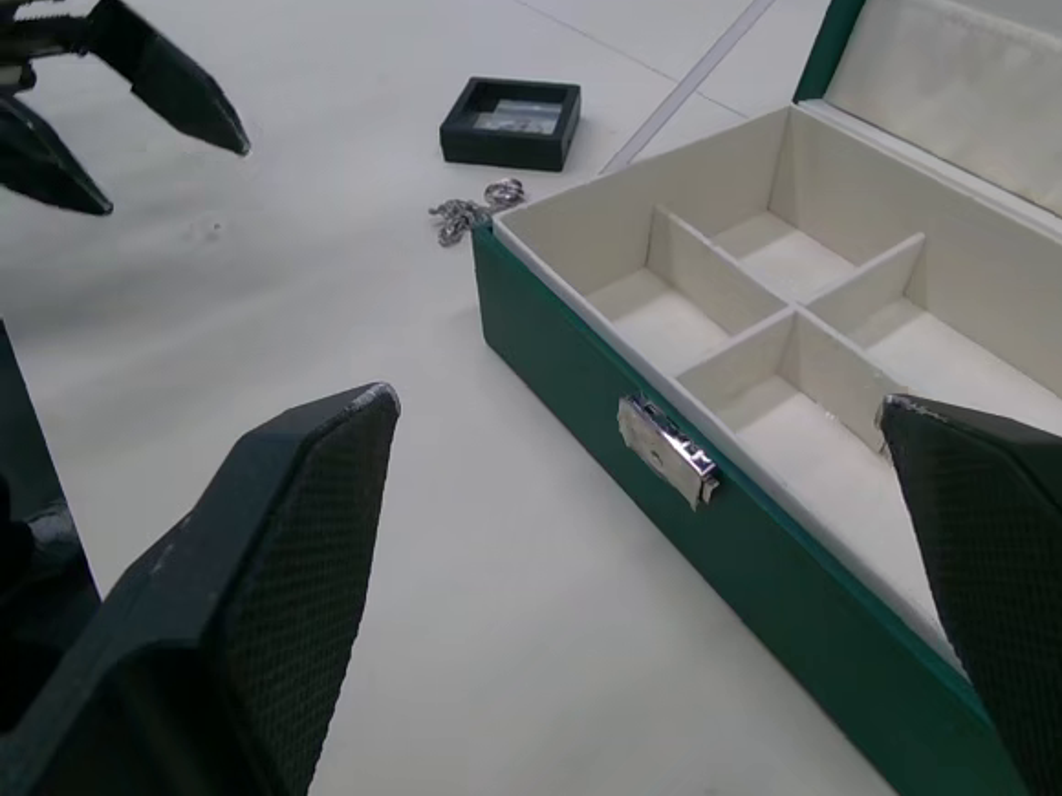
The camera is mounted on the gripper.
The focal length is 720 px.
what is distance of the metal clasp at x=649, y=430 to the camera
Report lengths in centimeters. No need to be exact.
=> That's 20 centimeters.
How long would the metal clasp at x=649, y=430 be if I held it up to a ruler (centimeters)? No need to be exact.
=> Roughly 4 centimeters at its longest.
